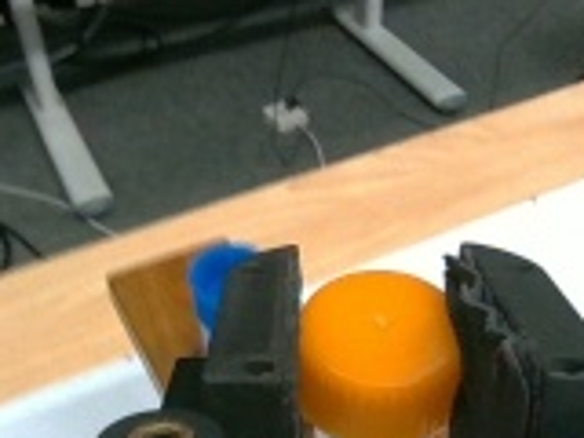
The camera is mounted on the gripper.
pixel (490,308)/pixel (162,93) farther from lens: pixel (162,93)
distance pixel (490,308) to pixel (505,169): 14.1 in
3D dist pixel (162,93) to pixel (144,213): 16.7 in
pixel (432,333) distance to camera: 3.6 in
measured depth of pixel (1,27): 78.7 in
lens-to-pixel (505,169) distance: 16.9 in
